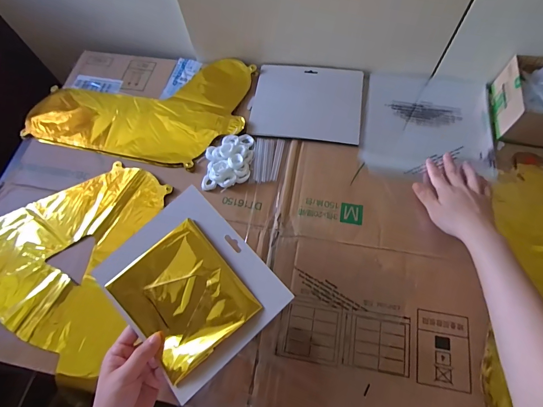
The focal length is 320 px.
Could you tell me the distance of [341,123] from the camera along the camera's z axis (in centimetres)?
55.6

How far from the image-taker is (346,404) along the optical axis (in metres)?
0.402

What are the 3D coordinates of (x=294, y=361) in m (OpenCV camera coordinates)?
(0.031, 0.210, 0.424)

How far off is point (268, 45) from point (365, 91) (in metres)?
0.215

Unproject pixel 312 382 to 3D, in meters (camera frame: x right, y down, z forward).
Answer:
(0.053, 0.231, 0.414)

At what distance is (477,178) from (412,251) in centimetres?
15.4

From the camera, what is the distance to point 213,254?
1.263 feet

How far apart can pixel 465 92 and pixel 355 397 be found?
0.548 m

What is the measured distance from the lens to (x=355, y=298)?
1.469ft

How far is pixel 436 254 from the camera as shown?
1.517 ft

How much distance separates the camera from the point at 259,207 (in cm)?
50.7

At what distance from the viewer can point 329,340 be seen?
42.9 cm

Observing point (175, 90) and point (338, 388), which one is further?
point (175, 90)

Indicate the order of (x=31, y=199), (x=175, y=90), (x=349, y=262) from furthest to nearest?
(x=175, y=90) > (x=31, y=199) > (x=349, y=262)

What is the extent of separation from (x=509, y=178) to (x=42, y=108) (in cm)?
84.8

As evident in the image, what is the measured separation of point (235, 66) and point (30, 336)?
1.820 feet

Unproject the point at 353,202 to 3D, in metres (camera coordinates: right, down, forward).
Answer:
(0.130, -0.002, 0.503)

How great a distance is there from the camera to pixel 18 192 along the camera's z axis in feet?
1.794

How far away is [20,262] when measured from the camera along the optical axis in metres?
0.490

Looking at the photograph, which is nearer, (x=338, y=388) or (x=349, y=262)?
(x=338, y=388)

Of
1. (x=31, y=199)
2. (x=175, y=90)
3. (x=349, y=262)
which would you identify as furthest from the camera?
(x=175, y=90)

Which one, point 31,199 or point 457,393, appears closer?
point 457,393

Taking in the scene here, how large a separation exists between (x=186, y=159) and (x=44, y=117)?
31.3cm
